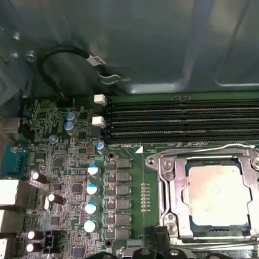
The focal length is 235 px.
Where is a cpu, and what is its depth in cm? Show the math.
Location: (217, 195)
Opposite edges: (183, 195), (250, 195)
Span in the image = 250 - 183 = 67 px
Real span ≈ 4.9 cm
Distance from the camera = focal length * real span / span in the image = 235 * 4.9 / 67 = 17.2 cm
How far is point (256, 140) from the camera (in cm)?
19.3
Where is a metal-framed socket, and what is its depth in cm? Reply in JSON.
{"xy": [167, 178], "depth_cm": 18.2}
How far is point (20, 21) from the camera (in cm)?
14.0
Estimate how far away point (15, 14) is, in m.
0.135
